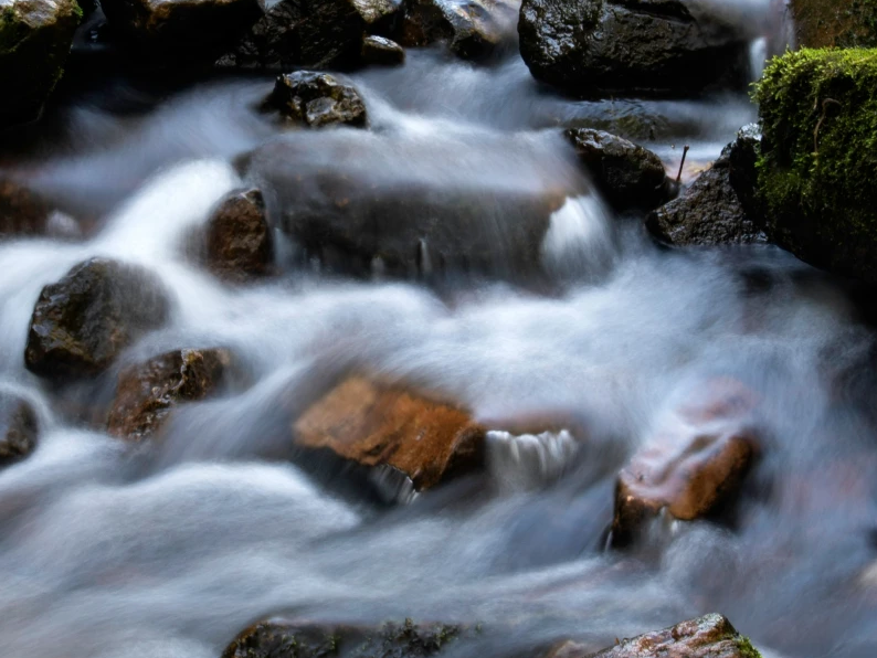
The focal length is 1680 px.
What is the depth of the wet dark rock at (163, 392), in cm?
415.2
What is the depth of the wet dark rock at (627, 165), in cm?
476.2
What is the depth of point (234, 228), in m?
4.672
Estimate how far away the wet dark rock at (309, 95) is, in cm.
525.0
